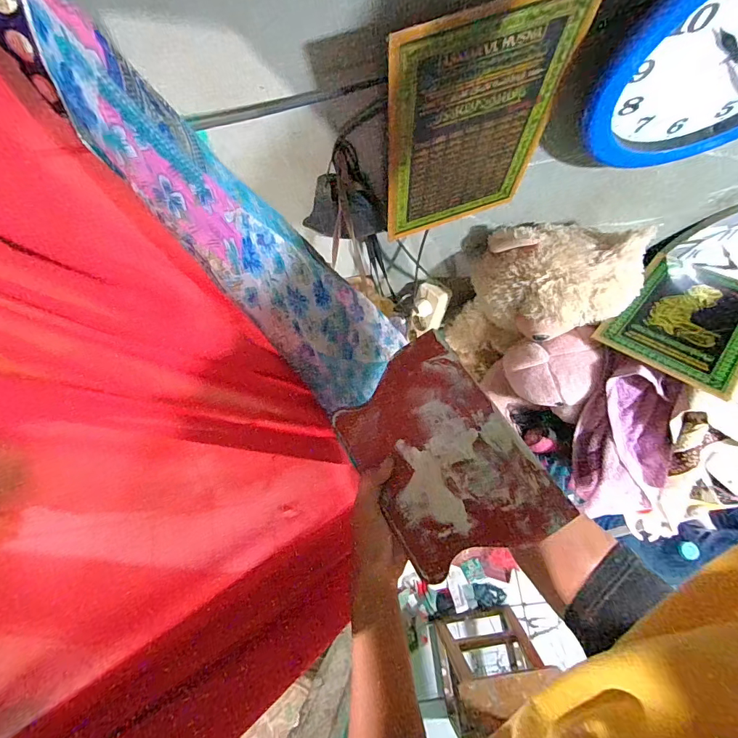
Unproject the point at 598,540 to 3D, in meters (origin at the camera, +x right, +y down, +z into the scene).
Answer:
(0.257, 0.192, 0.455)

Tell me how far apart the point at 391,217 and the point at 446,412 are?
0.300 metres

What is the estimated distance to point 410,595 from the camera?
188.3 cm

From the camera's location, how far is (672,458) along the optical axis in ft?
2.305

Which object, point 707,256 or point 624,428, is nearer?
point 624,428

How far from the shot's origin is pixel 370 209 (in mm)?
569

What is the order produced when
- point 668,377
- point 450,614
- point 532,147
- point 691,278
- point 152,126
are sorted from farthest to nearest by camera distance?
point 450,614, point 691,278, point 668,377, point 532,147, point 152,126

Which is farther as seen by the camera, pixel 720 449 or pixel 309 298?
pixel 720 449

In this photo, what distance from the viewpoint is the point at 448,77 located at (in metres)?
0.384

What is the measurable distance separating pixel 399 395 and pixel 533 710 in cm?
26.4

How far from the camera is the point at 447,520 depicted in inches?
14.29

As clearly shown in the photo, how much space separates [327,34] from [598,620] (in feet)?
2.103

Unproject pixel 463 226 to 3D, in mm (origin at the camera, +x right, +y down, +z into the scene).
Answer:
(159, -241, 689)

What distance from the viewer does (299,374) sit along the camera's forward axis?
1.478 feet

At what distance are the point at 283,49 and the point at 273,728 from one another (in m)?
1.666

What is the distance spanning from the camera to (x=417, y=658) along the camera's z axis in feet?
5.977

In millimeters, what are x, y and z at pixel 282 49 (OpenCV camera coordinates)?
(-82, -302, 386)

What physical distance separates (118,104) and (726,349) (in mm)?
835

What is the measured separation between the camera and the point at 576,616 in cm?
43.9

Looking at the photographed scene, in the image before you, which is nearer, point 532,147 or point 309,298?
point 309,298

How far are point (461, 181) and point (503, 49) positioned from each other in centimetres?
16.9

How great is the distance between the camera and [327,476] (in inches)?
20.93

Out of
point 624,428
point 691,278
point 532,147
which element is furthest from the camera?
point 691,278
